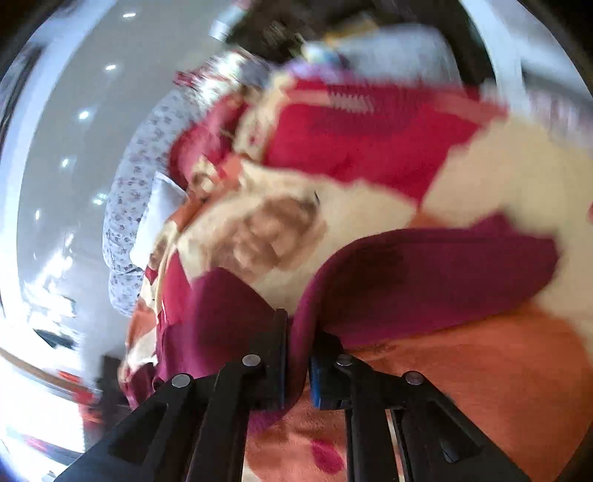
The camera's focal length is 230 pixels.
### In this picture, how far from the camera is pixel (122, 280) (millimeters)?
861 mm

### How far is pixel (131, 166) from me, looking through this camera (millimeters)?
681 mm

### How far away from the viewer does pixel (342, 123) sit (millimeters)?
242 mm

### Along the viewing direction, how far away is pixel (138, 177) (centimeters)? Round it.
70 cm

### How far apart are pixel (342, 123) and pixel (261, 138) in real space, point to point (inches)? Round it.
6 in

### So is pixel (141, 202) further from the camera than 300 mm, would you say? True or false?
true

